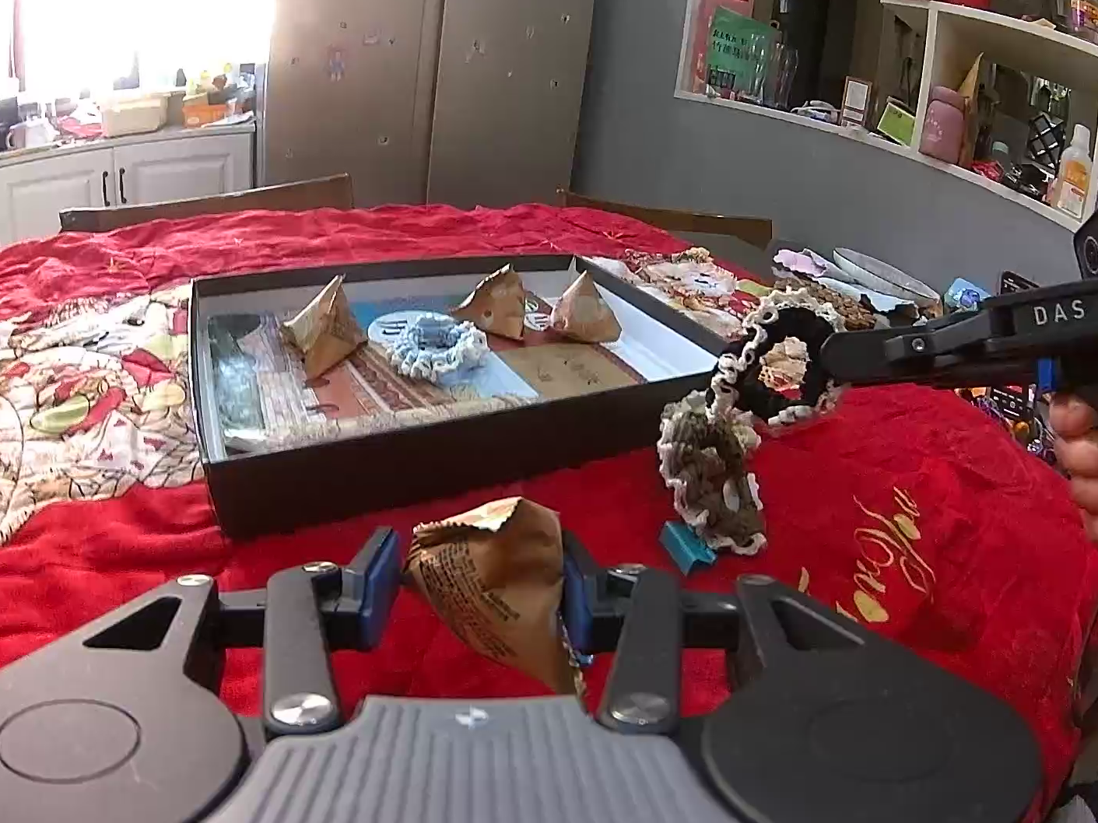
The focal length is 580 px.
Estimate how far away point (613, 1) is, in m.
1.40
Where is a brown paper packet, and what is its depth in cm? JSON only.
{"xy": [323, 330], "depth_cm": 32.4}
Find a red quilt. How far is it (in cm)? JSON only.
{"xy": [12, 517], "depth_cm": 20.4}
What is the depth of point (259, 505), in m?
0.22
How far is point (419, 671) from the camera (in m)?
0.18
